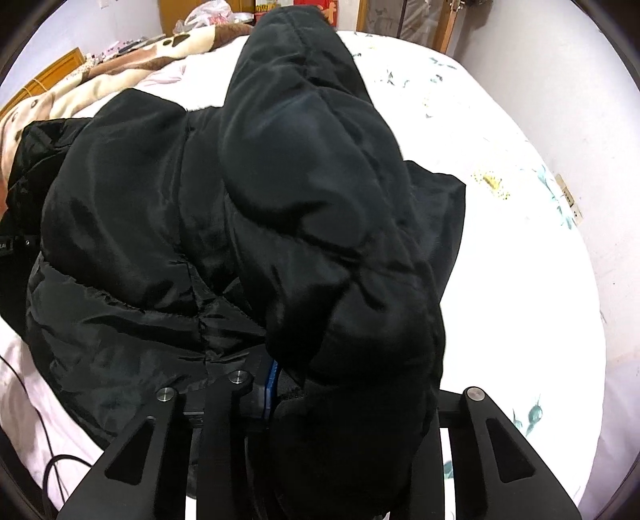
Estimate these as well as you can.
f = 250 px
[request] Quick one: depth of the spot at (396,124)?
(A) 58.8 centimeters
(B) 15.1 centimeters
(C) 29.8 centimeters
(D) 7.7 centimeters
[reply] C
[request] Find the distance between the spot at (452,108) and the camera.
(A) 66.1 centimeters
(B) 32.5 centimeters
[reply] B
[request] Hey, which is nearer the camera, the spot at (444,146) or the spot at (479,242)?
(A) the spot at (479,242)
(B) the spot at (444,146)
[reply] A
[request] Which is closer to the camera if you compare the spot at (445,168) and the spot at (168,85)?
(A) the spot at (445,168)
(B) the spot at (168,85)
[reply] A
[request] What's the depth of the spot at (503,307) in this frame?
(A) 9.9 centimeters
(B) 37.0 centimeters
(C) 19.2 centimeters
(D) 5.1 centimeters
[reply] C
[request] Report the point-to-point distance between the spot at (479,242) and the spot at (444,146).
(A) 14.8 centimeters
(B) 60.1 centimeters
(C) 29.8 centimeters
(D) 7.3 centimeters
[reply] A
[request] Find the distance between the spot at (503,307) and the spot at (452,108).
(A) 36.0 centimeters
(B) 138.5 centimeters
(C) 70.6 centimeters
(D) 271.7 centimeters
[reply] A
